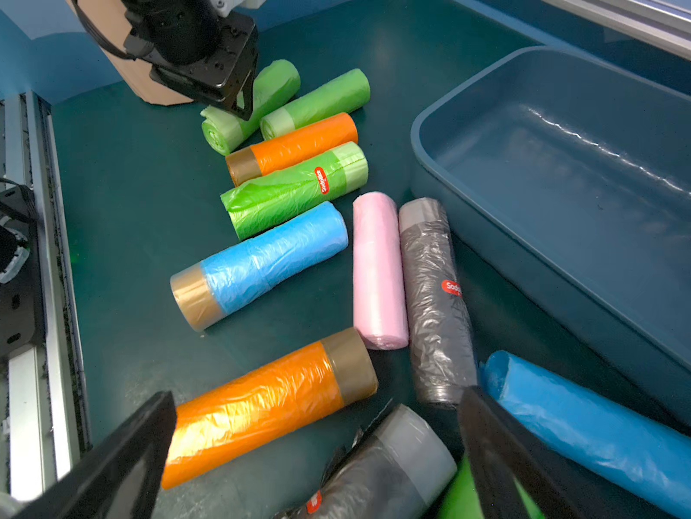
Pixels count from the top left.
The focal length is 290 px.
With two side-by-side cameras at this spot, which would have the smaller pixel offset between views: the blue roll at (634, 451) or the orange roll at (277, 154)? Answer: the orange roll
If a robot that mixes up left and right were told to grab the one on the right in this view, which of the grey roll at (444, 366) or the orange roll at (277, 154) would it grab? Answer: the orange roll
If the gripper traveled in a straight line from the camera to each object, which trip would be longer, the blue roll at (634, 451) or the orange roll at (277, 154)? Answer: the orange roll
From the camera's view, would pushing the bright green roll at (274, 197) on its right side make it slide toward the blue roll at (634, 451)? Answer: no
